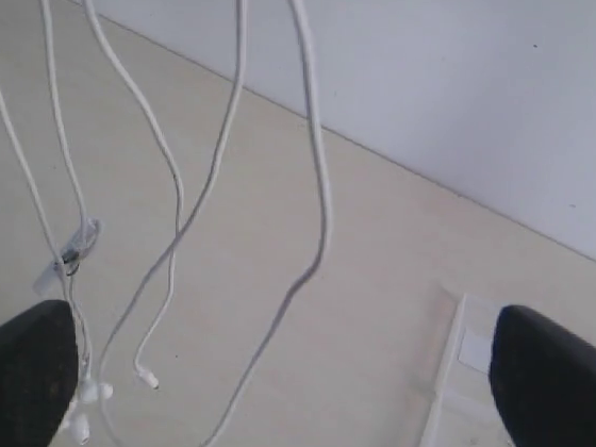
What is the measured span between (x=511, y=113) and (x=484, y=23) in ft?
0.271

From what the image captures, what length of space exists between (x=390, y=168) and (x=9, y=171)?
0.369m

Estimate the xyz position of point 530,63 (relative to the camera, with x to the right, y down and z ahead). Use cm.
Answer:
(18.9, -13.0, 42.8)

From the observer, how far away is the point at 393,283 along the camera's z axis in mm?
451

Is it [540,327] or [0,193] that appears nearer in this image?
[540,327]

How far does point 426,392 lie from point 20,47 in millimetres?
574

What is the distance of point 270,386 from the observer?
1.230 feet

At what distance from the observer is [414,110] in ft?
1.678

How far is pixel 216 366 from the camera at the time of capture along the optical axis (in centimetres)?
37.8

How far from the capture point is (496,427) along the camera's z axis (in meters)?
0.380

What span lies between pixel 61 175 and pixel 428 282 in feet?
1.129

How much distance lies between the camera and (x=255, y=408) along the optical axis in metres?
0.363

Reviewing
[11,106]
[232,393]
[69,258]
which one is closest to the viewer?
[232,393]

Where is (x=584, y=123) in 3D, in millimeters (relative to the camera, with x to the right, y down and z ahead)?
(234, -82, 435)

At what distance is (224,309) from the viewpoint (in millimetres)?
410

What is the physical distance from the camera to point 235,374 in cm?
37.7

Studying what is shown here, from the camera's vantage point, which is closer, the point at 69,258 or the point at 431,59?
the point at 69,258

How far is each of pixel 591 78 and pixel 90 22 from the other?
567mm

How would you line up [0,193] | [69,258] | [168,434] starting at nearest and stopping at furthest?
[168,434], [69,258], [0,193]

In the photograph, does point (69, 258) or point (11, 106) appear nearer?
point (69, 258)

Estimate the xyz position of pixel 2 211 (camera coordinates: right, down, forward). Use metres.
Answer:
(-0.250, -0.011, 0.442)

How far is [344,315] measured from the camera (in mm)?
422
